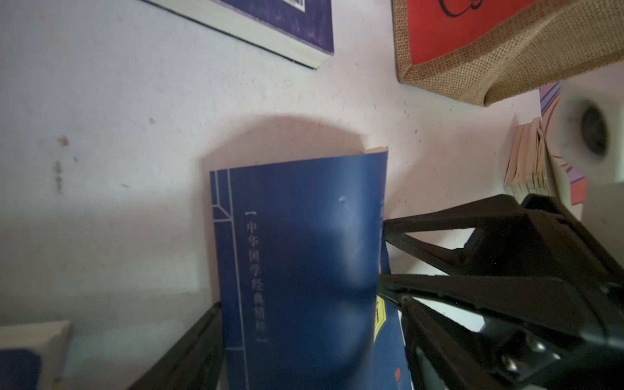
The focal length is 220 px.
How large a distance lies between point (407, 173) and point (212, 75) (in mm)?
149

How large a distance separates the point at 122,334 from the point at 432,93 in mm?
260

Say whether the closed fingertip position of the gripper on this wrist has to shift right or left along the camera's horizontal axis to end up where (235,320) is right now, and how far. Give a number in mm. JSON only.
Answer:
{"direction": "left", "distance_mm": 32}

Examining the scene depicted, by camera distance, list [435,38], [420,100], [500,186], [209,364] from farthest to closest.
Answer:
[500,186] > [420,100] > [435,38] > [209,364]

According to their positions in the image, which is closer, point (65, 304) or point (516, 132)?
point (65, 304)

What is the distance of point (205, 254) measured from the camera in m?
0.092

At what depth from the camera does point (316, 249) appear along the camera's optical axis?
8.7cm

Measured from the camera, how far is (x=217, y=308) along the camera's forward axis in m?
0.088

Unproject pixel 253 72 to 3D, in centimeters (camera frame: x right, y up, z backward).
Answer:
(-2.9, 5.4, -10.5)

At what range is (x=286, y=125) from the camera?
0.373 ft

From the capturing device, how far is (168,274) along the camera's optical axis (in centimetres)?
8.5

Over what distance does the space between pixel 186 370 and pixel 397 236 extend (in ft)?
0.441

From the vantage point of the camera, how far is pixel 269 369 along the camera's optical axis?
3.56 inches

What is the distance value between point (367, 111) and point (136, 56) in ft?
0.411

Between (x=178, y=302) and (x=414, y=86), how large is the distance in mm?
215

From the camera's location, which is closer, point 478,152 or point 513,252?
point 513,252

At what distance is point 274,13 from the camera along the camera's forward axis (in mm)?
97

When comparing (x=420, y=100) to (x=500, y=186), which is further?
(x=500, y=186)

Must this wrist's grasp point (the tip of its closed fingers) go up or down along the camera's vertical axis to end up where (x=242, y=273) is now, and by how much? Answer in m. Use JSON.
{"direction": "up", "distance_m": 0.020}

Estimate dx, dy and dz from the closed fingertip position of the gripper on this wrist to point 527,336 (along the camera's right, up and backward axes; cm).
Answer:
(10.2, -1.4, -0.8)

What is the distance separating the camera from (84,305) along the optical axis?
7.1 centimetres

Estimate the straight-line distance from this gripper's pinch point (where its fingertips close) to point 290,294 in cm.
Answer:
1.6

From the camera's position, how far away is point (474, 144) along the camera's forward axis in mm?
261

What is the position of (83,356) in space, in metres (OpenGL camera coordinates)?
(-0.075, -0.050, -0.071)

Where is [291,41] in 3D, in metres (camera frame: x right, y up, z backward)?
(-0.010, 0.067, -0.103)

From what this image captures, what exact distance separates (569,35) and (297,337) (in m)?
0.289

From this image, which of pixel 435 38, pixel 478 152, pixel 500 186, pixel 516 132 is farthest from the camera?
pixel 516 132
